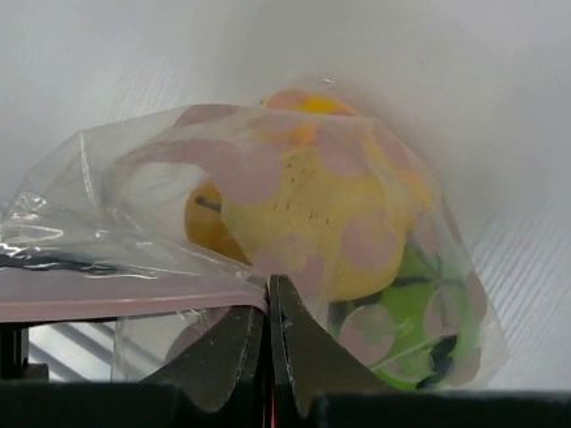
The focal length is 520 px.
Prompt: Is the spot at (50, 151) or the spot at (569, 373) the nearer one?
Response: the spot at (569, 373)

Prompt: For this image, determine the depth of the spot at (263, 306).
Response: 0.117 m

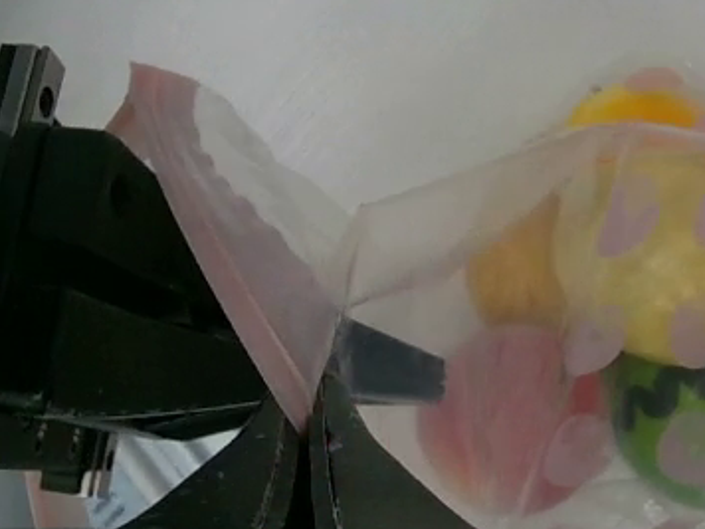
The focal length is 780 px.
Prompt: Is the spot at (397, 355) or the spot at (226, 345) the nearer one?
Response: the spot at (226, 345)

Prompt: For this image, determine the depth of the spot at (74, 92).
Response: 0.483 m

